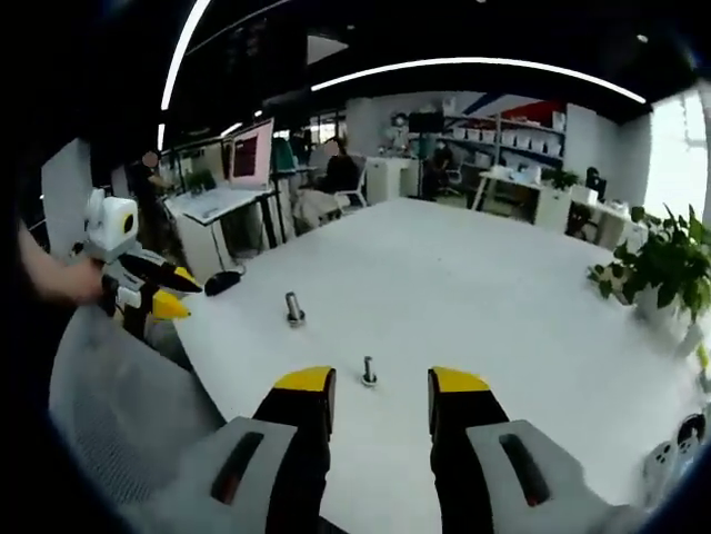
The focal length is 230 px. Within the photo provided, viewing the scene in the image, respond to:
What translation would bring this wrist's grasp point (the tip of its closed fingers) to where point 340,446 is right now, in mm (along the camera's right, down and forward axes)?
(-50, 161, 93)

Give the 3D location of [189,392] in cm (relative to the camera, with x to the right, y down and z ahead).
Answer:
(-29.5, 20.1, 25.0)

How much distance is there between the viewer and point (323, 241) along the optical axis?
74.4 cm

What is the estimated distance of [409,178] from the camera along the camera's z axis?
3.83m

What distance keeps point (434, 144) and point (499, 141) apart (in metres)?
1.59

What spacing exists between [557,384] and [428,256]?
463 millimetres

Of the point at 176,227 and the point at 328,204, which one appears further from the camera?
the point at 328,204

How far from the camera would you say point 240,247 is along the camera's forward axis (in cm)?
233.1

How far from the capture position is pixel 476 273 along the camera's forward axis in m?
0.56

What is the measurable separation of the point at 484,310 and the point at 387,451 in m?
0.33

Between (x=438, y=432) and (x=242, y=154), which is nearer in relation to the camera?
(x=438, y=432)

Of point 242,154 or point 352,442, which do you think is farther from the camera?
point 242,154

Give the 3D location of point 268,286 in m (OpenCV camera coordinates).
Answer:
(-0.251, 0.047, 0.526)

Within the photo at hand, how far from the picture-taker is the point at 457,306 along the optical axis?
449mm

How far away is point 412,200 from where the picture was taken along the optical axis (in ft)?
3.90

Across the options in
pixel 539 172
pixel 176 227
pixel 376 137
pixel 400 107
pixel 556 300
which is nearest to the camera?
pixel 556 300

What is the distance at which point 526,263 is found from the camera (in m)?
0.59

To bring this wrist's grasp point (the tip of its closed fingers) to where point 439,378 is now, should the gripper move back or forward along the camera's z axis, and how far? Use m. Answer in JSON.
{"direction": "back", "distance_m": 0.033}

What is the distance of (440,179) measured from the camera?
4.26m

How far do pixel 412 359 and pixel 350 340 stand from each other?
0.356ft

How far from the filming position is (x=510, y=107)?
3586 mm

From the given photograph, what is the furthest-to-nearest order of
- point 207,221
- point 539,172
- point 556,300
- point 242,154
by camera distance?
point 539,172
point 242,154
point 207,221
point 556,300

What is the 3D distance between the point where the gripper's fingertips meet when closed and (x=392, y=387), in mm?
207

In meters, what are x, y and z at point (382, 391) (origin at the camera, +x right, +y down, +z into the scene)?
(0.014, 0.172, 0.294)

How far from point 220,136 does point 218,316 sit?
235.45 inches

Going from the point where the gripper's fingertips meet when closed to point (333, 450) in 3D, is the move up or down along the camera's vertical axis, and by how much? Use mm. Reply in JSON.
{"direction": "down", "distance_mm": 163}

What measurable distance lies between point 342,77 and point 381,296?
5181 mm
